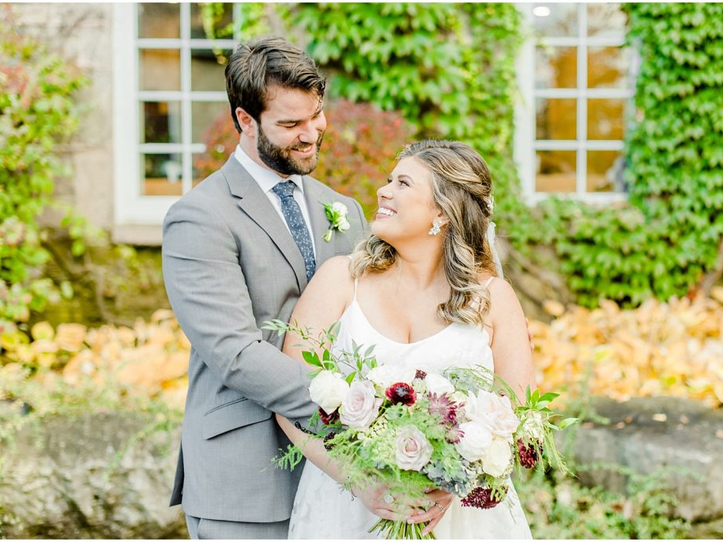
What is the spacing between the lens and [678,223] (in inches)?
240

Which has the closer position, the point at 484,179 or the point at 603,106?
the point at 484,179

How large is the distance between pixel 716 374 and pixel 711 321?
1.05m

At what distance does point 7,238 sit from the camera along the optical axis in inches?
204

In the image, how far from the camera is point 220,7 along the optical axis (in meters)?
6.13

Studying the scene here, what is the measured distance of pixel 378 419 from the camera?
186cm

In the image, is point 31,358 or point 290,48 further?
point 31,358

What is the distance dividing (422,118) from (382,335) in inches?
160

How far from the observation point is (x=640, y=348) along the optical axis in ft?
16.1

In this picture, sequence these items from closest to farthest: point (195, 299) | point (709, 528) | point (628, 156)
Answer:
point (195, 299) < point (709, 528) < point (628, 156)

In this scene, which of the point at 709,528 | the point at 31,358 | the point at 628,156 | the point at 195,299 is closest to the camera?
the point at 195,299

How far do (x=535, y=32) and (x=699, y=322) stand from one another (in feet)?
9.05

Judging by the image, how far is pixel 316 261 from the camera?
2.44 m

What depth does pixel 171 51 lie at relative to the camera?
6.26 m

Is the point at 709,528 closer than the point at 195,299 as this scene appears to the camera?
No

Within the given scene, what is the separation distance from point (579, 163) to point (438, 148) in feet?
14.6

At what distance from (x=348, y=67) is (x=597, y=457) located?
137 inches

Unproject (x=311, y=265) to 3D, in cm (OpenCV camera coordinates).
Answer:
(-16, -2, 242)

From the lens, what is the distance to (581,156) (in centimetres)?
649

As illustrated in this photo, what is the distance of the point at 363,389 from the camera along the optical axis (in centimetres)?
184

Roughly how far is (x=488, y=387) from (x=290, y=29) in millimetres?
4650

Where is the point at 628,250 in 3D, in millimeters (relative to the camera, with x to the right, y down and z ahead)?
(2218, -167, 6086)

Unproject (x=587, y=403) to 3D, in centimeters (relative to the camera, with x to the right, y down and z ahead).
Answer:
(128, 75, 417)
